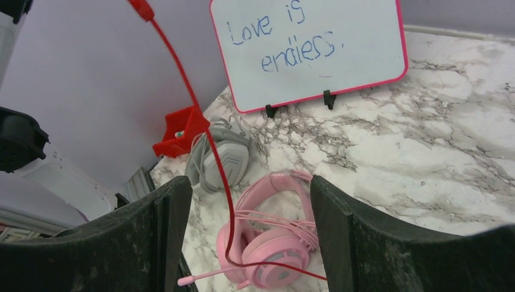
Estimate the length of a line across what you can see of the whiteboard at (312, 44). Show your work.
Physical size: about 41.9 cm
Edges: (222, 57), (403, 32)
Size in the image = sqrt((403 - 222)^2 + (57 - 32)^2) = 183 px
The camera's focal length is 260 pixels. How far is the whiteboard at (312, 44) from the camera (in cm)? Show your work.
Distance = focal length * physical size / size in the image = 260 * 41.9 / 183 = 59.5 cm
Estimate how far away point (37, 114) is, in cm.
69.0
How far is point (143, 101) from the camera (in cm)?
81.1
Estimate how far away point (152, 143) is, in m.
0.885
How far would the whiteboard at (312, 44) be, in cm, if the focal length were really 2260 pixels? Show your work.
Distance = focal length * physical size / size in the image = 2260 * 41.9 / 183 = 517.5 cm
